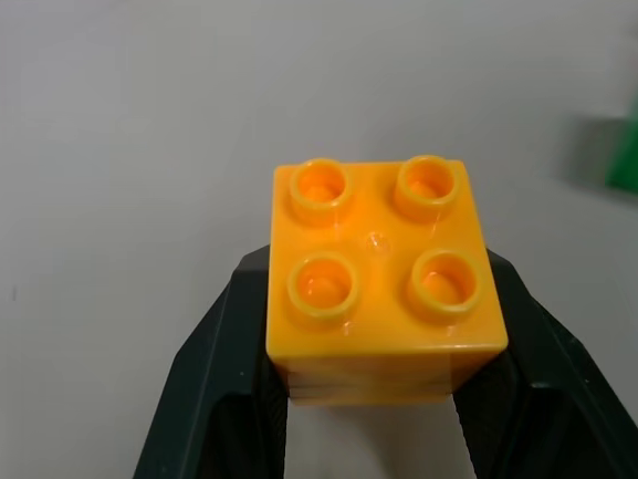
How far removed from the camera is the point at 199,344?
6.6cm

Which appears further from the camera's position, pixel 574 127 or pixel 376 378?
pixel 574 127

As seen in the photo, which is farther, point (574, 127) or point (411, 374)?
point (574, 127)

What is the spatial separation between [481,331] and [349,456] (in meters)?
0.04

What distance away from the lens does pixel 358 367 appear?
67mm

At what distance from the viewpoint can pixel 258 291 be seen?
0.07 m

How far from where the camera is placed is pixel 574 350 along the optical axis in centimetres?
6.3

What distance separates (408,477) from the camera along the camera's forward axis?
83 millimetres

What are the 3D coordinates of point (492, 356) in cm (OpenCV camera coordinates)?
(2.6, 1.7, 6.5)

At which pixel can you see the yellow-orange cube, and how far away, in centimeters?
[385, 278], 6.7 centimeters

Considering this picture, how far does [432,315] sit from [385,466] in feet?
0.13

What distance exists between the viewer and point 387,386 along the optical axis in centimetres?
7.6

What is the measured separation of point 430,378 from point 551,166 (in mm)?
89

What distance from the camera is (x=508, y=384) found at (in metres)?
0.06

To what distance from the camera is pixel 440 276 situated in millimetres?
67

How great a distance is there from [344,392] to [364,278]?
2.5 centimetres

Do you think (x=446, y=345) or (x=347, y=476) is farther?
(x=347, y=476)

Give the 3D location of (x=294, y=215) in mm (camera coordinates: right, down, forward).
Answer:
(-4, -4, 72)
